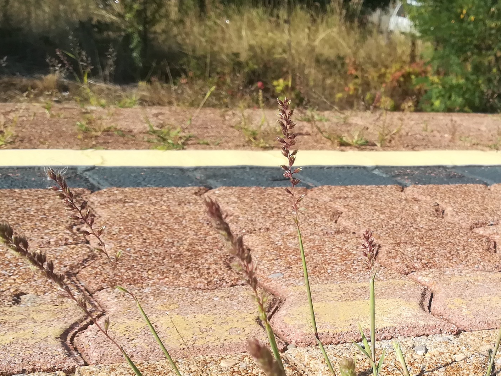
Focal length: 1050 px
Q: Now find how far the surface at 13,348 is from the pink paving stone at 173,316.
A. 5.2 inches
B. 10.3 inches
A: A
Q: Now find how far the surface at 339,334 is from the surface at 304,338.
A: 1.2 inches
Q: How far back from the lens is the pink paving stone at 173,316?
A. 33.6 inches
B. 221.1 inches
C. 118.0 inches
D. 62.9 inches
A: A
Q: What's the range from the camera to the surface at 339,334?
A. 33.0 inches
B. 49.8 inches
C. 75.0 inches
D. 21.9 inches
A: A
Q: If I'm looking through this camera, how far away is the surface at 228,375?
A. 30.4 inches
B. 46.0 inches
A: A
